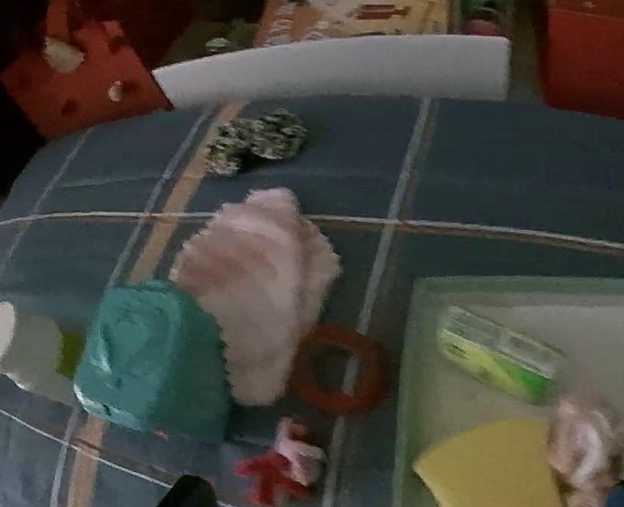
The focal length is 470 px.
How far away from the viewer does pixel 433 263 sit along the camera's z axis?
31.5cm

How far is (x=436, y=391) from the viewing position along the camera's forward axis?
0.263m

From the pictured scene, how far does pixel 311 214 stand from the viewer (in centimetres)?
37.0

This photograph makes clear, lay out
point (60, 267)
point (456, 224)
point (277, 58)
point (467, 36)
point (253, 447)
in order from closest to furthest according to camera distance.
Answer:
point (253, 447) < point (456, 224) < point (467, 36) < point (60, 267) < point (277, 58)

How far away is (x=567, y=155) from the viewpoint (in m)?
0.338

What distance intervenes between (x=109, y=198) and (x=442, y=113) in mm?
342

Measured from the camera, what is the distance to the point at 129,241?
0.421 metres

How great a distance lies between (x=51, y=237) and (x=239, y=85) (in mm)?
267

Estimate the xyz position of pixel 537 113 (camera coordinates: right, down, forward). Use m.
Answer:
(0.193, -0.134, 0.374)

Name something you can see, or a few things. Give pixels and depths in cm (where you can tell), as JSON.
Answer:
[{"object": "red-pink scrunchie", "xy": [281, 469], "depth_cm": 25.0}, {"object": "green packet", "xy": [498, 352], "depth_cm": 21.8}, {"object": "teal soft block", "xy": [151, 358], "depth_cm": 24.2}, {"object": "red ring", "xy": [342, 370]}, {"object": "leopard scrunchie", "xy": [258, 141], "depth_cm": 39.7}, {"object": "pink fluffy cloth", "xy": [262, 294], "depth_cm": 31.7}]

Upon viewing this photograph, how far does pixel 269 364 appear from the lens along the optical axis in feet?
0.938

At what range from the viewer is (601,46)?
0.387 meters

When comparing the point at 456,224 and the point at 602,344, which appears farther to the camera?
the point at 456,224

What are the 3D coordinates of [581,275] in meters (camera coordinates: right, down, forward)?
(0.179, 0.010, 0.277)

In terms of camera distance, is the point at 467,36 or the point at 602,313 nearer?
the point at 602,313

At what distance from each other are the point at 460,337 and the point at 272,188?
0.736ft

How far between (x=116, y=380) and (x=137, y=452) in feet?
0.325

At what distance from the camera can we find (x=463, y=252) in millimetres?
313
